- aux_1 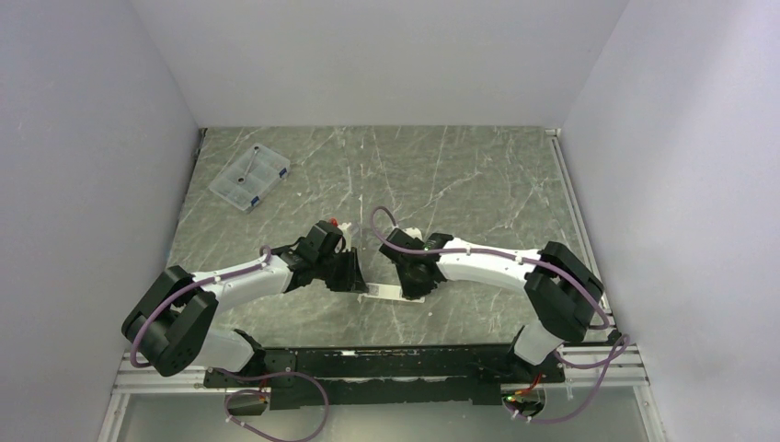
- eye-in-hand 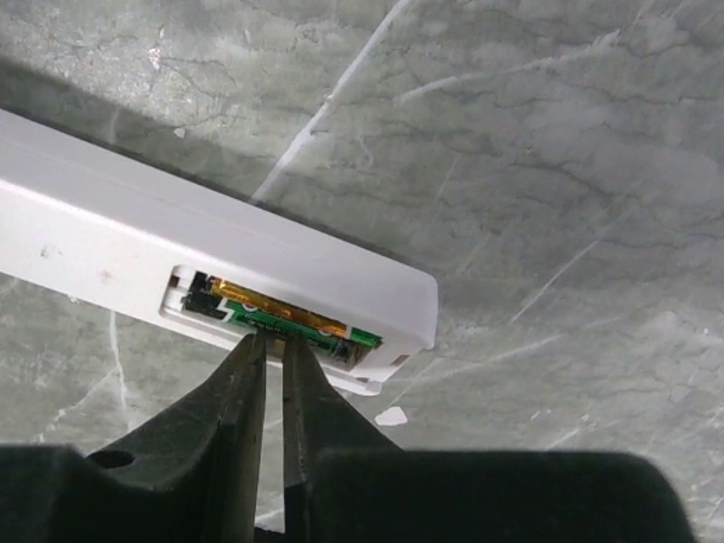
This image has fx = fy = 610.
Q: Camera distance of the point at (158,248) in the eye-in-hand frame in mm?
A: 126
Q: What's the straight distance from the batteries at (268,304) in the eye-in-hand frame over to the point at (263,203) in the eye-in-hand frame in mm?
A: 26
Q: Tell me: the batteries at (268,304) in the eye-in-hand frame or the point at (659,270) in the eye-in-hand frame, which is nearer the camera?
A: batteries at (268,304) in the eye-in-hand frame
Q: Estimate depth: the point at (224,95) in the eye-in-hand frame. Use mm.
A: 133
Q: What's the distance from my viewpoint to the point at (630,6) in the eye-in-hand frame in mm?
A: 127
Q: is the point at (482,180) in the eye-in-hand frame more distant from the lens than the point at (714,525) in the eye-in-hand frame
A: no
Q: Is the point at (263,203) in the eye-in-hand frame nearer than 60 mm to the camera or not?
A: no
